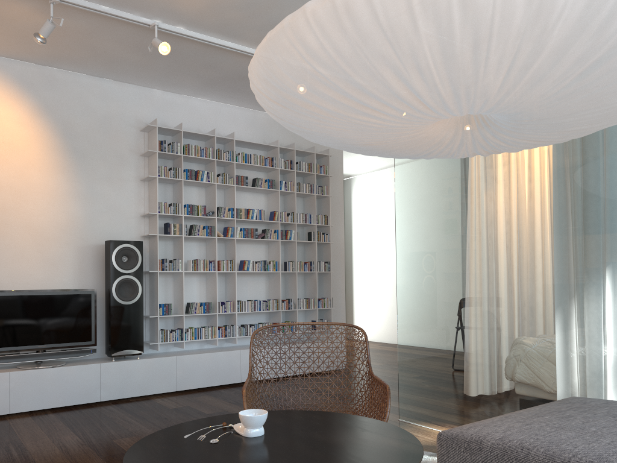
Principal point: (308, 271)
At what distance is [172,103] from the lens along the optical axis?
16.7 ft

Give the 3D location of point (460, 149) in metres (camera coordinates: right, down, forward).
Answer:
(0.58, -0.47, 2.04)

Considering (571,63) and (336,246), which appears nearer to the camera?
(571,63)

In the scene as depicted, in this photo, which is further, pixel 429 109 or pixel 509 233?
pixel 509 233

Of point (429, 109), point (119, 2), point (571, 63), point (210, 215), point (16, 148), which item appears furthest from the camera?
point (210, 215)

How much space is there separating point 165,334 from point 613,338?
3.54m

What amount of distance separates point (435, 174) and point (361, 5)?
2.28m

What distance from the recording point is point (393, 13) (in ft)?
4.01

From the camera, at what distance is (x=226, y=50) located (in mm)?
4203

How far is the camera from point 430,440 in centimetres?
316

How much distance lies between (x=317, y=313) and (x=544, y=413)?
380cm

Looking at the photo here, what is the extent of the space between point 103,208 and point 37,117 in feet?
2.90

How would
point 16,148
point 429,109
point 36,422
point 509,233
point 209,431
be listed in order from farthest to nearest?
point 16,148 → point 36,422 → point 509,233 → point 209,431 → point 429,109

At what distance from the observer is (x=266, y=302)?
538 cm

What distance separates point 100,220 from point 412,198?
275 cm

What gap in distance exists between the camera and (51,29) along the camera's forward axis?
3.39 m

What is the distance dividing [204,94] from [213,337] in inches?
92.0

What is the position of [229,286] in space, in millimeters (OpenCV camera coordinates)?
(-787, 144, 5292)

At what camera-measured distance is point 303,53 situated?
4.65 feet

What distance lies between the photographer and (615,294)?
2521 mm

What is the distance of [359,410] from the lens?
294cm

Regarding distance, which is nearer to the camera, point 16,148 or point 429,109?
point 429,109

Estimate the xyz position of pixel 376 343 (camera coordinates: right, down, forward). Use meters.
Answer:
(1.06, 1.13, 8.30)
